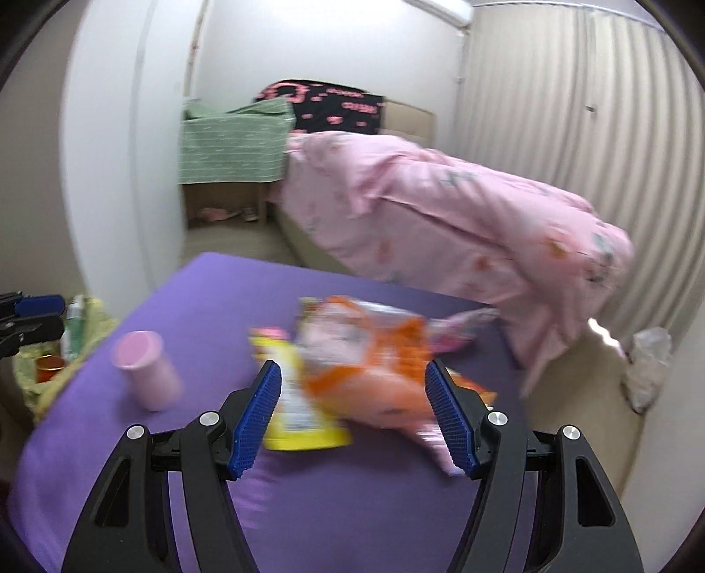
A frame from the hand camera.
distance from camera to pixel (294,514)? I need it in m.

0.159 metres

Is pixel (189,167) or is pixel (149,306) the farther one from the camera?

pixel (189,167)

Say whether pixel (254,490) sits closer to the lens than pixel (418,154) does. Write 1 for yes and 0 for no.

1

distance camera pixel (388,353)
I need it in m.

0.256 metres

